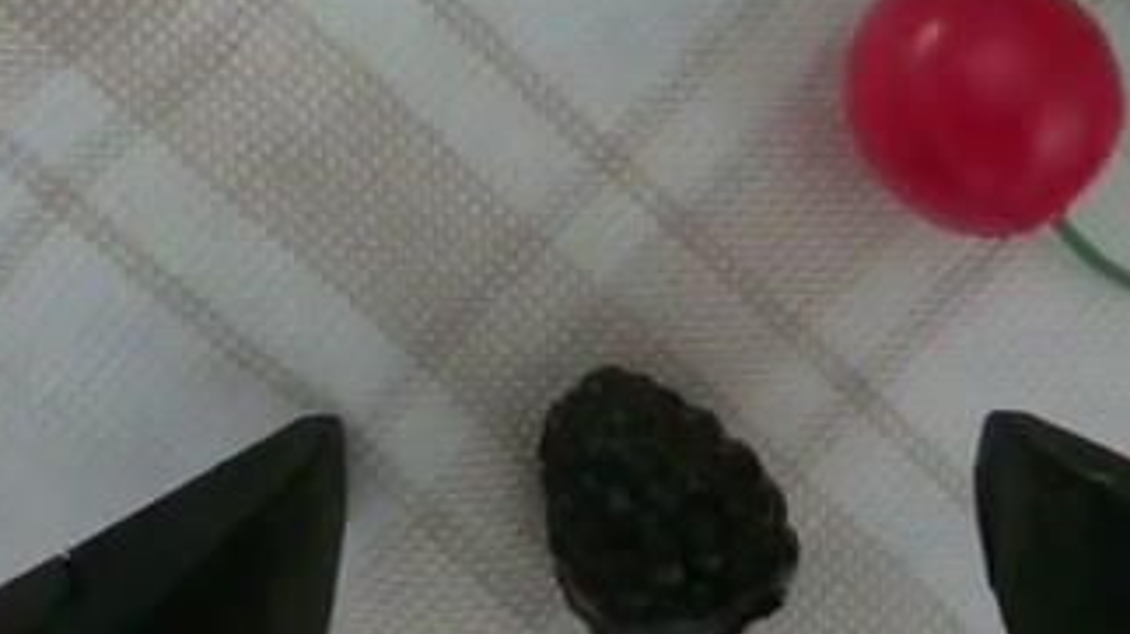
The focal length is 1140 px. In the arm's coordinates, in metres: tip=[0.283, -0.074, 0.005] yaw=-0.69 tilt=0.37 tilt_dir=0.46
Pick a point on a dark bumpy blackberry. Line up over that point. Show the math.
Dark bumpy blackberry: pixel (669, 516)
Where the gripper would land: (633, 465)
Gap right in the image ≈ 0.001 m
Gap up in the image ≈ -0.003 m
Image right, in the arm's axes = (cos(yaw), sin(yaw)) = (cos(-0.69), sin(-0.69)) = (0.771, -0.637)
Image up, in the arm's axes = (-sin(yaw), cos(yaw)) = (0.637, 0.771)
Move = gap right · image right + gap up · image up = 0.001 · (0.771, -0.637) + (-0.003) · (0.637, 0.771) = (-0.001, -0.003) m
Goal = tip + move = (0.283, -0.074) + (-0.001, -0.003) = (0.282, -0.077) m
Length of the move = √((-0.001)² + (-0.003)²) = 0.003 m
Lined up before the move (within 0.02 m)? 0.003 < 0.02, so yes
